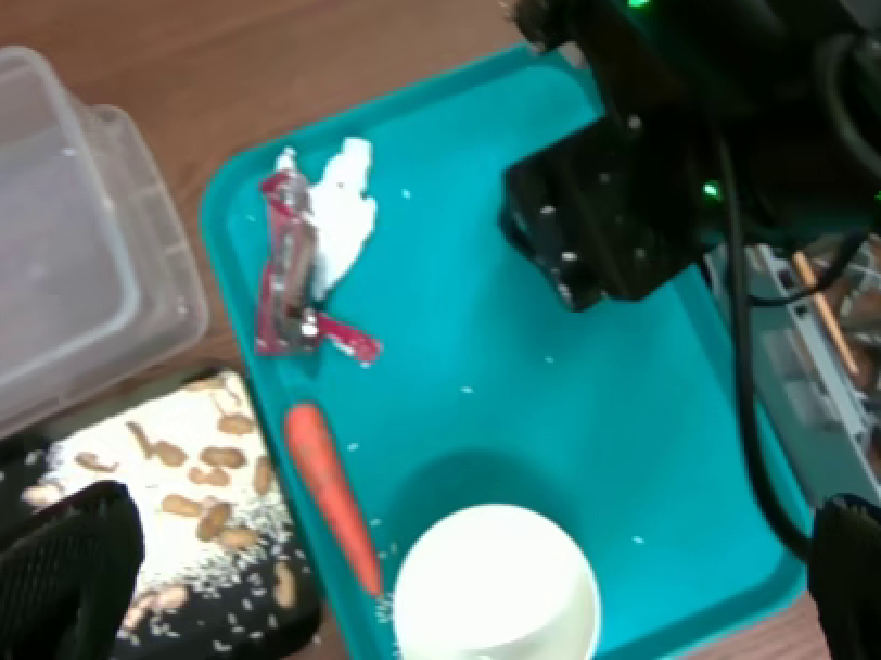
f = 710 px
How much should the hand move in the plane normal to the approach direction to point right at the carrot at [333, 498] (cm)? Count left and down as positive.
(+9.2, +25.2)

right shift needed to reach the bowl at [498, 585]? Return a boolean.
True

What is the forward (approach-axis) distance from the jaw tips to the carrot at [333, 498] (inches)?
10.4

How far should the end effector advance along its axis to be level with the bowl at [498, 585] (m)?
0.223

